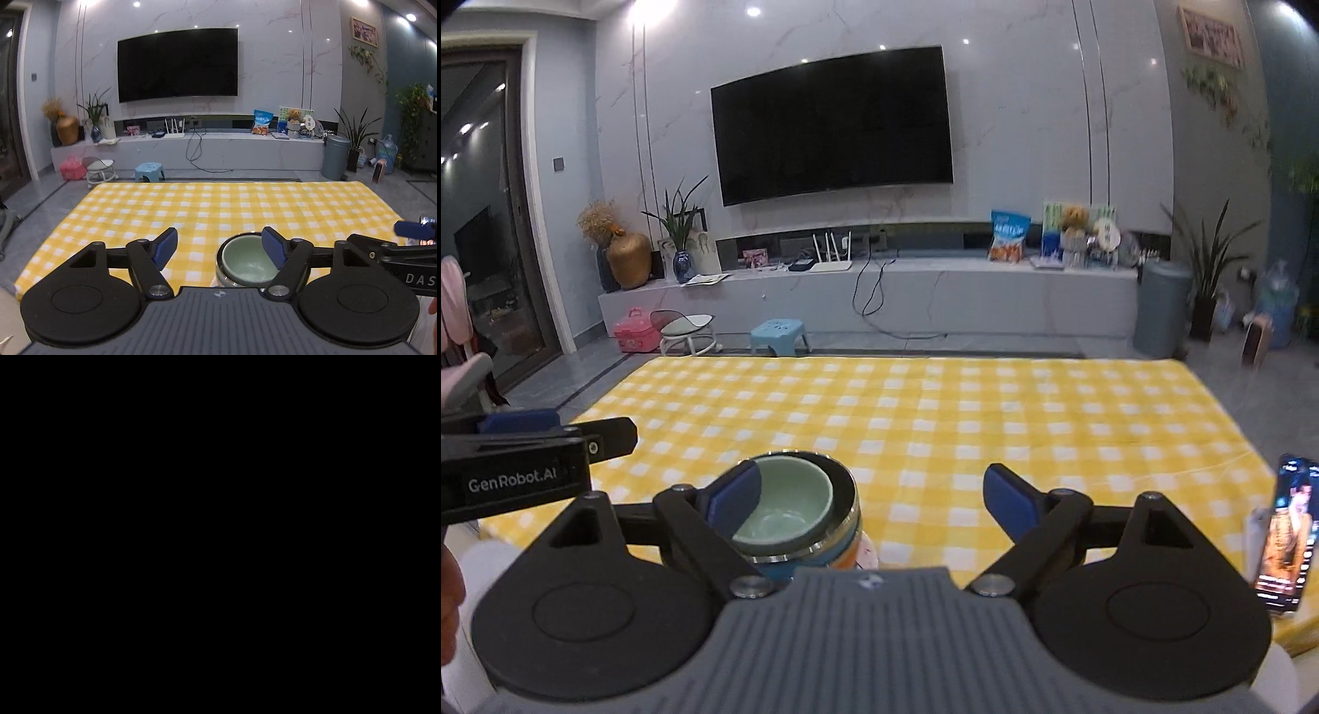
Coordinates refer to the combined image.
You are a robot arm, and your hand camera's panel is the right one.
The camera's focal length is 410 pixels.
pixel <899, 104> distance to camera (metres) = 1.61
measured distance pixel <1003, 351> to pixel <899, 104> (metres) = 1.23
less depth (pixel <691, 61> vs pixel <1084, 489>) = pixel <1084, 489>
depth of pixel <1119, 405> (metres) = 0.56
